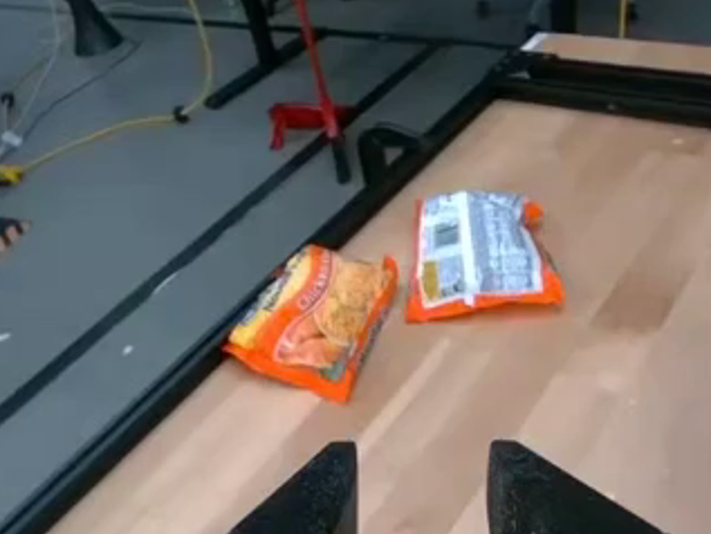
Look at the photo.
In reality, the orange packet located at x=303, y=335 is 94 mm wide.
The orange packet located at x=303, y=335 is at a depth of 554 mm.
